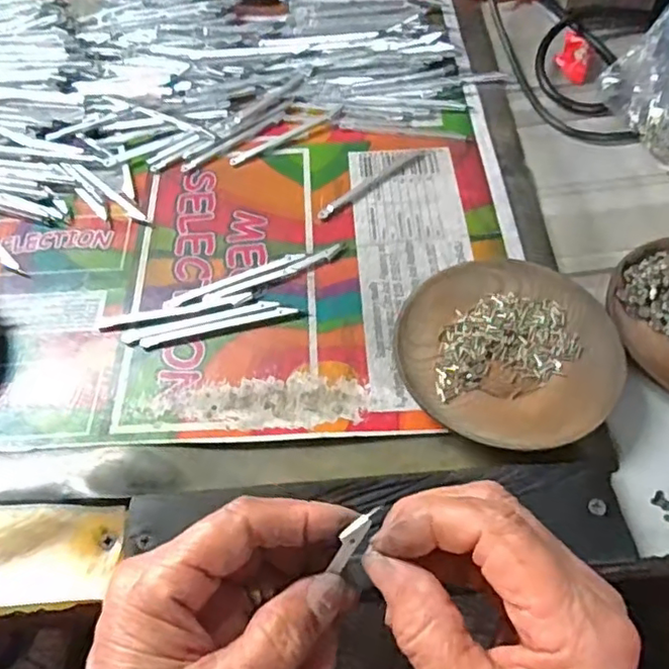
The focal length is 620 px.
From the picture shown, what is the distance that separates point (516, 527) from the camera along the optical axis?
7.35 inches

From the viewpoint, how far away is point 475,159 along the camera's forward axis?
16.92 inches

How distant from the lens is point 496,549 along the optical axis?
0.607 feet

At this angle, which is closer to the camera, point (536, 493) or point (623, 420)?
point (536, 493)

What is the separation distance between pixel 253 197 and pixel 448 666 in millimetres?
313

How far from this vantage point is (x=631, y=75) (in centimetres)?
44.2

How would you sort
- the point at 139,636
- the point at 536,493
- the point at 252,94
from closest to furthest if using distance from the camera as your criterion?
the point at 139,636, the point at 536,493, the point at 252,94

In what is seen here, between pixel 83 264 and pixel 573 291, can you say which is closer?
pixel 573 291

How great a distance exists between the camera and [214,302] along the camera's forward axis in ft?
1.198

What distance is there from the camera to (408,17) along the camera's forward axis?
47.4cm

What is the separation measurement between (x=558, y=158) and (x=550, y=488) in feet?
0.815

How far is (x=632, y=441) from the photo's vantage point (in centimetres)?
31.7

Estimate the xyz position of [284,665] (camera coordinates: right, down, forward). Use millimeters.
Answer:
(-16, 104, 195)

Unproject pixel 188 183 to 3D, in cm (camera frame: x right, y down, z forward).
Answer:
(-10.1, -10.4, 42.4)

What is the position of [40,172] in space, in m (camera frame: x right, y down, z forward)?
(-0.202, -0.111, 0.421)

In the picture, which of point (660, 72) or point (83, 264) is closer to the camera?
point (83, 264)

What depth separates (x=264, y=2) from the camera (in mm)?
518

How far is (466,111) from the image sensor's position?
45.6cm

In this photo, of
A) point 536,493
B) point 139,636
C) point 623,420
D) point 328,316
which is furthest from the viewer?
point 328,316

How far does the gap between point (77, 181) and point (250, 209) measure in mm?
122

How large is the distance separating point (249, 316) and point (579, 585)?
0.758 feet

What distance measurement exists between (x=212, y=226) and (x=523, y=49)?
0.288 meters

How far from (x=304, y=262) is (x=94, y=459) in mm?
165
